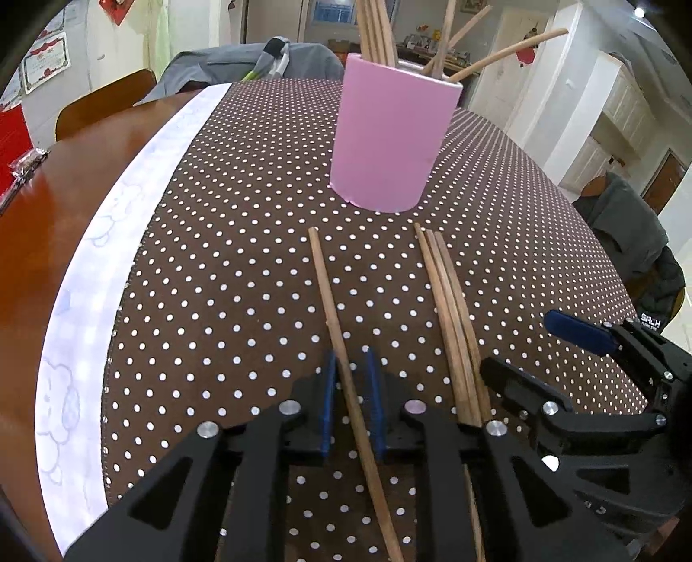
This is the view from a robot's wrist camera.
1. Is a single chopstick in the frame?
yes
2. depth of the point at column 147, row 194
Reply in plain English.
Around 16.7 cm.
